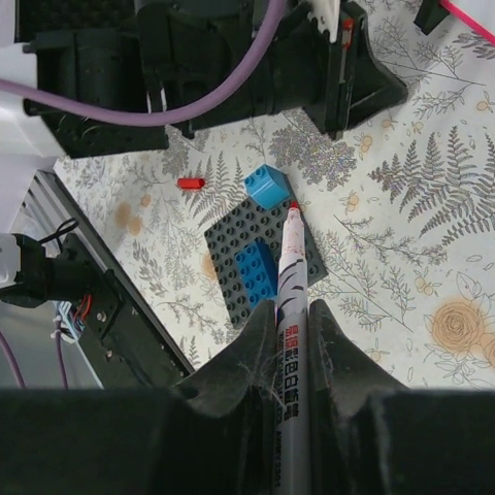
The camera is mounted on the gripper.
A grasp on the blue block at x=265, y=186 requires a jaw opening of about 4.2 centimeters.
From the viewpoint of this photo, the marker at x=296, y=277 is 14.3 centimeters away.
